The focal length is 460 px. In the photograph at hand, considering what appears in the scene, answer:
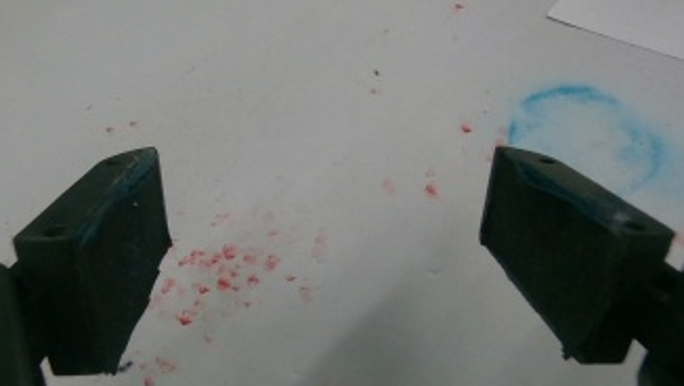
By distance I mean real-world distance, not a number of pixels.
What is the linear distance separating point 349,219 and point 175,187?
7.2cm

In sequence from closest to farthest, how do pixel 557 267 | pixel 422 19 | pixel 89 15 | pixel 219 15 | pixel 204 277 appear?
pixel 557 267 < pixel 204 277 < pixel 422 19 < pixel 219 15 < pixel 89 15

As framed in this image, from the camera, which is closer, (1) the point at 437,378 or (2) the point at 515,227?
(2) the point at 515,227

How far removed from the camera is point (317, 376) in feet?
0.427

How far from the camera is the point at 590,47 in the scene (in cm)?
18.4

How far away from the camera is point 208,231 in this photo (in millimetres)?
163

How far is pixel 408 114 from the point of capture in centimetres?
18.0

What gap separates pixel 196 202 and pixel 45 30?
180 millimetres

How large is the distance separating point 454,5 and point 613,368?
158 millimetres

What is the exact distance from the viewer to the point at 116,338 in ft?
0.260

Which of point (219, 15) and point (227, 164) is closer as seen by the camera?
point (227, 164)

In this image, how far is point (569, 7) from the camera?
0.650 ft

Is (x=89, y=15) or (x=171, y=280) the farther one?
(x=89, y=15)

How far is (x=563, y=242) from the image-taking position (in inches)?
3.44

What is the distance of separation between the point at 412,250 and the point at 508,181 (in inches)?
2.06

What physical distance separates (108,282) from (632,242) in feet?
0.286

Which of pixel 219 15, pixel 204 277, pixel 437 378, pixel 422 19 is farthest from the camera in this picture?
pixel 219 15

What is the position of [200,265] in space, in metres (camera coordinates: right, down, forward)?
(-0.050, 0.025, 0.156)

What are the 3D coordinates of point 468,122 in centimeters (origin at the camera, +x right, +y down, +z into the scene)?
(4.6, -2.6, 17.3)

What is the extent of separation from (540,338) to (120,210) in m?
0.112

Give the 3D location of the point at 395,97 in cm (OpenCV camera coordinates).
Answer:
(2.1, -3.8, 18.5)

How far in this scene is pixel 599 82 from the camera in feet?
0.571

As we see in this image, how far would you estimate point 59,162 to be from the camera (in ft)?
0.639
